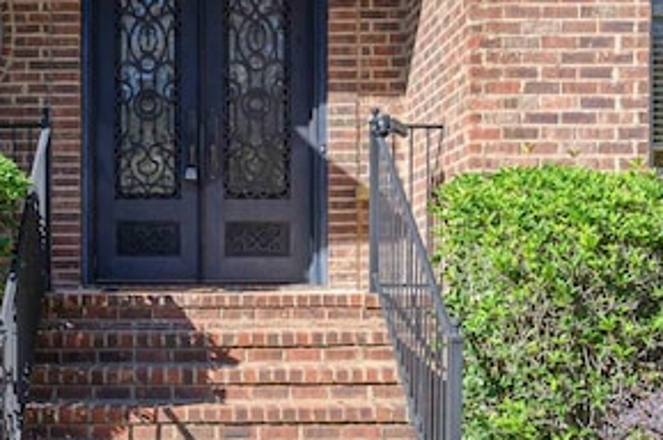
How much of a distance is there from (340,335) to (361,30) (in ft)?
7.80

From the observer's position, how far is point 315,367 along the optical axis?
17.4 feet

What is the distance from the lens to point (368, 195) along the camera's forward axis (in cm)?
699

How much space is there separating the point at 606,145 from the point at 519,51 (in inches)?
26.3

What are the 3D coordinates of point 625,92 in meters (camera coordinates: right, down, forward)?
(1.51, -0.67, 5.66)

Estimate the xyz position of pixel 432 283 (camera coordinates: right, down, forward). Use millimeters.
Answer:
(434, 277, 4655)

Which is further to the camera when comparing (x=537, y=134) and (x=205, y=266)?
(x=205, y=266)

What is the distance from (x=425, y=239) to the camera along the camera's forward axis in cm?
627

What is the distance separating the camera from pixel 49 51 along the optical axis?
6.70 m

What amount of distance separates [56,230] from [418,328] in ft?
9.28

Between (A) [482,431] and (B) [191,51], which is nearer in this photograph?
(A) [482,431]

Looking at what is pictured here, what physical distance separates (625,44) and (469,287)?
1704mm

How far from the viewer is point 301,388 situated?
207 inches

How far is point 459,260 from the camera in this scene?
5.05 meters

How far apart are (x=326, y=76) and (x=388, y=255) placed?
65.3 inches

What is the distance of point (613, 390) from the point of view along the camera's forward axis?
4496mm

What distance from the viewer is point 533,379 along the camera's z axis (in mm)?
4559

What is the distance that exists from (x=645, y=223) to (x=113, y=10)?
12.8ft

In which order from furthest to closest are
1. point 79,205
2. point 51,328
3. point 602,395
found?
point 79,205, point 51,328, point 602,395

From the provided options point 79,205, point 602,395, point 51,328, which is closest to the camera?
point 602,395

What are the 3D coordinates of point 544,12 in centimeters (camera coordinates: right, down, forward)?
(110, -109, 560)

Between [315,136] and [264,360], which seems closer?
[264,360]

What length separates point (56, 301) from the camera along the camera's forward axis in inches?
221
